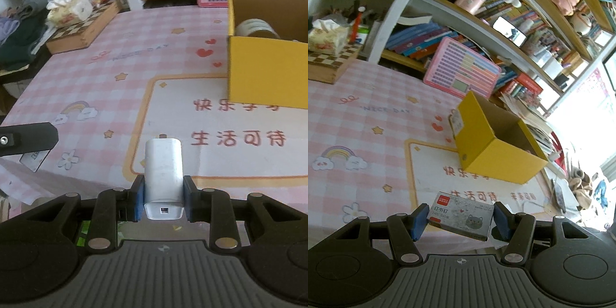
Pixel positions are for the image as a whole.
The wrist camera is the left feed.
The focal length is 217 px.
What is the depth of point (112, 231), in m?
0.06
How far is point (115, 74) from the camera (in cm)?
43.7
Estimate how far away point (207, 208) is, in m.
0.09
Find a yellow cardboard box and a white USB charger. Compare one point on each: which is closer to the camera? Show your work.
Yellow cardboard box: pixel (296, 75), depth ~ 24.9 cm
White USB charger: pixel (162, 170), depth ~ 12.8 cm
Compare the depths: 12.8 < 24.9
Closer to the camera: white USB charger
